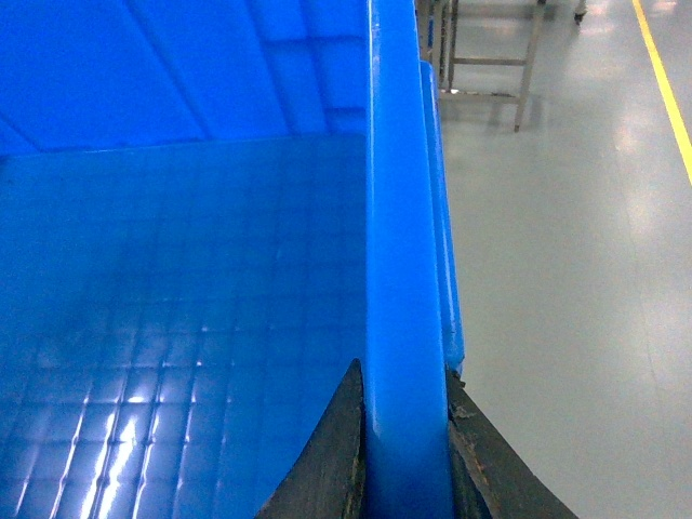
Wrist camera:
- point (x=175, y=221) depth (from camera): 11.9 in
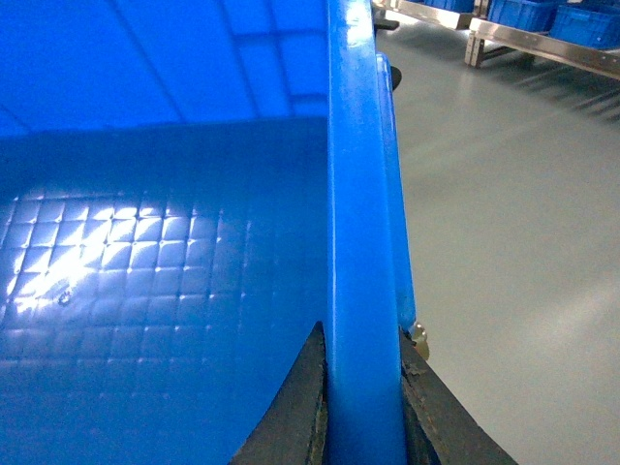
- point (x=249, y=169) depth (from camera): 12.0 in
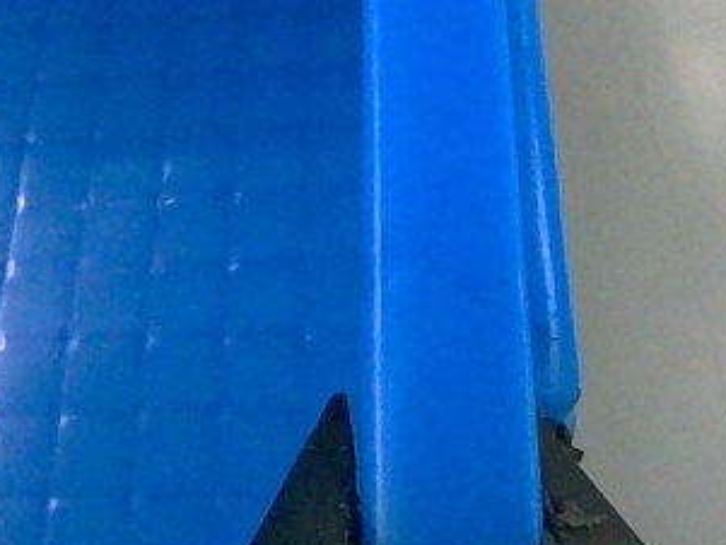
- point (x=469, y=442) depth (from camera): 3.3 in
